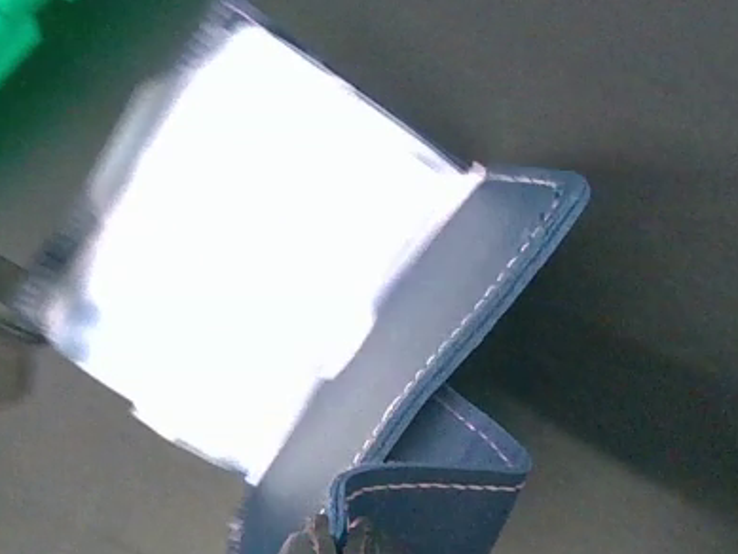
Input: How far away from the viewer does the point at x=386, y=382 sit? Reply in plain English.
Output: Estimated at 13.9 cm.
Input: How far away from the viewer does the point at x=625, y=25 sit? Reply in plain English.
Output: Estimated at 18.7 cm.
Input: How far away from the viewer does the point at x=139, y=6 sit? Reply in plain English.
Output: Estimated at 28.5 cm.
